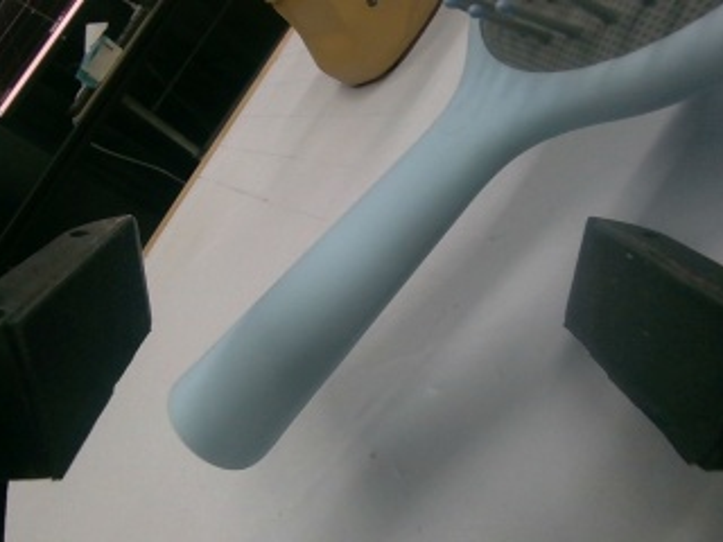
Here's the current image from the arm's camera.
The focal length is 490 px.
Using depth, how far is the spot at pixel <504, 409> from the spot at pixel <37, 143>? I need it in inches.
About 63.5 inches
Using depth, how far is the spot at pixel <559, 479> from the spot at pixel <710, 57>? I need it in inches.
About 3.3 inches
Using depth, how far is the spot at pixel <233, 448> from the spot at pixel <602, 231>? I need it in inches.
About 3.5 inches
which is deeper the spot at pixel <504, 409> or the spot at pixel <602, 231>
The spot at pixel <504, 409>
